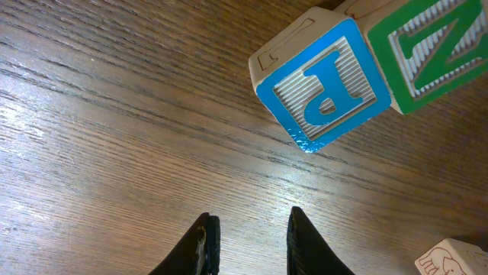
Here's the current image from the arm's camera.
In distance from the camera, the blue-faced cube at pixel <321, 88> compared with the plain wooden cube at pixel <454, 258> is closer.
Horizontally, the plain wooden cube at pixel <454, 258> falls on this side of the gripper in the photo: right
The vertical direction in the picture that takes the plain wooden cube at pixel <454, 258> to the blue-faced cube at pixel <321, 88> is up.
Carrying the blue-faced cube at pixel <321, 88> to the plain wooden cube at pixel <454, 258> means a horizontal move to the right in the frame.
